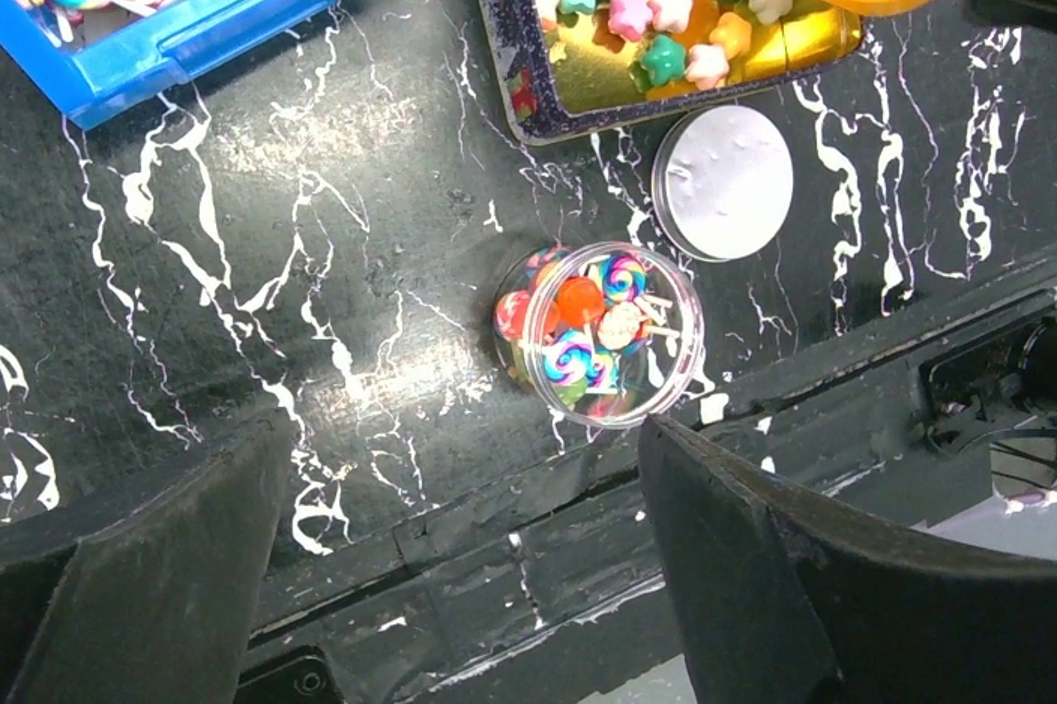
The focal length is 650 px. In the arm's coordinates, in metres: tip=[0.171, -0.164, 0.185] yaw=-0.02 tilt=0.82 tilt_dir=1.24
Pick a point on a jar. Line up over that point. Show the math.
Jar: pixel (596, 309)
Going straight down, the gripper lands at: (355, 351)
Error right in the image: about 0.108 m
Error up in the image: about 0.020 m
Image right, in the arm's axes = (cos(yaw), sin(yaw)) = (cos(-0.02), sin(-0.02)) = (1.000, -0.020)
Image up, in the arm's axes = (-sin(yaw), cos(yaw)) = (0.020, 1.000)
Move = error right * image right + error up * image up = 0.108 * (1.000, -0.020) + 0.020 * (0.020, 1.000) = (0.108, 0.018) m
Goal = tip + move = (0.171, -0.164) + (0.108, 0.018) = (0.279, -0.146) m
Distance to move = sqrt(0.108^2 + 0.018^2) = 0.109 m
Lined up before the move (within 0.02 m)? 0.109 >= 0.02, so no
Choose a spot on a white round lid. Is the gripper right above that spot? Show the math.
White round lid: pixel (728, 164)
Going straight down, the gripper lands at: (355, 351)
Error right in the image: about 0.199 m
Error up in the image: about 0.097 m
Image right, in the arm's axes = (cos(yaw), sin(yaw)) = (cos(-0.02), sin(-0.02)) = (1.000, -0.020)
Image up, in the arm's axes = (-sin(yaw), cos(yaw)) = (0.020, 1.000)
Move = error right * image right + error up * image up = 0.199 * (1.000, -0.020) + 0.097 * (0.020, 1.000) = (0.201, 0.093) m
Goal = tip + move = (0.171, -0.164) + (0.201, 0.093) = (0.372, -0.071) m
Distance to move = sqrt(0.201^2 + 0.093^2) = 0.221 m
Lined up (within 0.02 m)? 0.221 >= 0.02, so no
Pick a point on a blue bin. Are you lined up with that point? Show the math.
Blue bin: pixel (96, 80)
Going straight down, the gripper lands at: (355, 351)
Error right in the image: about -0.094 m
Error up in the image: about 0.101 m
Image right, in the arm's axes = (cos(yaw), sin(yaw)) = (cos(-0.02), sin(-0.02)) = (1.000, -0.020)
Image up, in the arm's axes = (-sin(yaw), cos(yaw)) = (0.020, 1.000)
Move = error right * image right + error up * image up = -0.094 * (1.000, -0.020) + 0.101 * (0.020, 1.000) = (-0.092, 0.103) m
Goal = tip + move = (0.171, -0.164) + (-0.092, 0.103) = (0.079, -0.061) m
Distance to move = sqrt((-0.092)^2 + 0.103^2) = 0.138 m
Lined up (within 0.02 m)? 0.138 >= 0.02, so no
